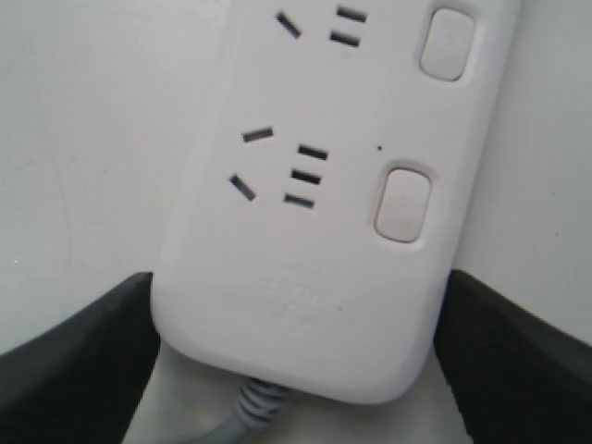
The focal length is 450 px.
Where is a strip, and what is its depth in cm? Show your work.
Position in the image: (314, 278)
Edges: (200, 140), (466, 210)
Span in pixels = √((466 - 200)² + (210 - 140)²) = 275 px
Actual span ≈ 6.8 cm
Distance from the camera = focal length · actual span / span in pixels = 450 · 6.8 / 275 = 11.1 cm
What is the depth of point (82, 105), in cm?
13.9
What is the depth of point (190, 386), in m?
0.14
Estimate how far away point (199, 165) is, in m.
0.11
